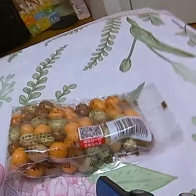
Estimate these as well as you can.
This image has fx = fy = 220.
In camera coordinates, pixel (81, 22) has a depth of 164 centimetres.
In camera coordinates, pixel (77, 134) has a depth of 20 centimetres.
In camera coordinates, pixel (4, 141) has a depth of 25 centimetres.
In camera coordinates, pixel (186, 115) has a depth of 22 centimetres.
